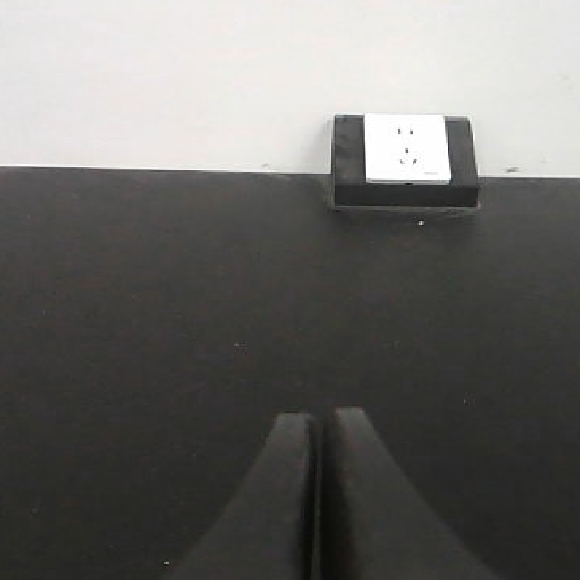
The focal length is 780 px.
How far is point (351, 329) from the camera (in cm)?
58.5
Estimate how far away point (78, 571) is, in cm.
38.1
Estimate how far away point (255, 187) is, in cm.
82.4
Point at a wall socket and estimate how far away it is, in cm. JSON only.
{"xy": [405, 144], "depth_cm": 80.2}
